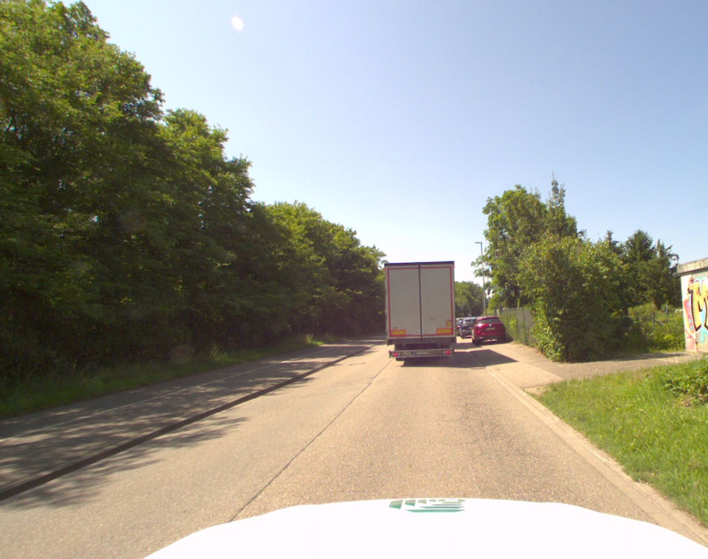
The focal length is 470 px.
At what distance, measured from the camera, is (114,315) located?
19.2 meters

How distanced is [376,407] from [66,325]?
13.5m

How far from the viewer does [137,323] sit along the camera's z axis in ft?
67.7

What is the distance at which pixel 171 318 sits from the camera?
930 inches

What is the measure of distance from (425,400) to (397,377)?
4.28 m

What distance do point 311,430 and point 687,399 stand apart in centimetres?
548

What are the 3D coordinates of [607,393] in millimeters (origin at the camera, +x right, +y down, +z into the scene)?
(4350, 1923, 7380)

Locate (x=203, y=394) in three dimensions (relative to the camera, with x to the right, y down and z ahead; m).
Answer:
(-3.84, 3.01, 12.77)

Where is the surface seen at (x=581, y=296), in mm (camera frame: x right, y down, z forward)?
(7054, 514, 13658)

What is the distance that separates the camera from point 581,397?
7598 mm

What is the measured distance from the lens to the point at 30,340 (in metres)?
14.9

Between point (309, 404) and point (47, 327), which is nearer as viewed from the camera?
point (309, 404)

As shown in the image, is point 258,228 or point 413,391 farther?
point 258,228

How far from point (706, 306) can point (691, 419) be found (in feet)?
29.2

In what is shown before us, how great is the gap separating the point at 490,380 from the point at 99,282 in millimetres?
12736

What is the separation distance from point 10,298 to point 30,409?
8337mm

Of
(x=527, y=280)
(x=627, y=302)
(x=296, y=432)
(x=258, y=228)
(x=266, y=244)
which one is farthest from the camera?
(x=627, y=302)

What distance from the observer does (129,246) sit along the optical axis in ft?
71.4

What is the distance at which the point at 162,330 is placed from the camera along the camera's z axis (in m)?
21.9

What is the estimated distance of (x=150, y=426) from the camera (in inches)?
346

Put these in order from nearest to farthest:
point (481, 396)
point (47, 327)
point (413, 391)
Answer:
point (481, 396) → point (413, 391) → point (47, 327)

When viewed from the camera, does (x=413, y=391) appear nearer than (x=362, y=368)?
Yes

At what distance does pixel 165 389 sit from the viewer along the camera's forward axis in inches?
571
